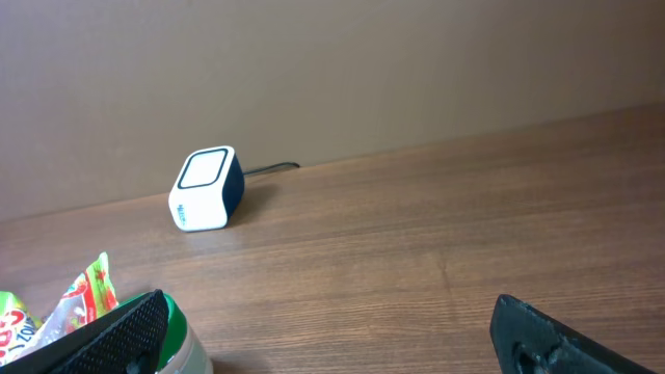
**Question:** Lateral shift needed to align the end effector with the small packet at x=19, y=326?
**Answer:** 0.303 metres left.

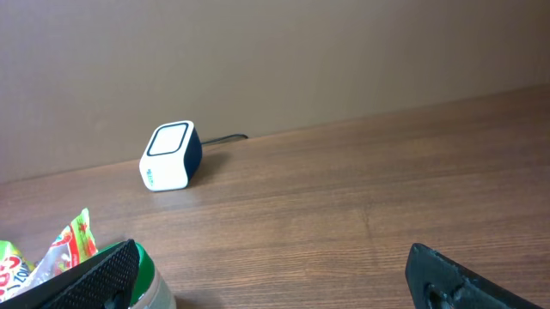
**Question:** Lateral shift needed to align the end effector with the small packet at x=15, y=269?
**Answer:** 0.304 metres left.

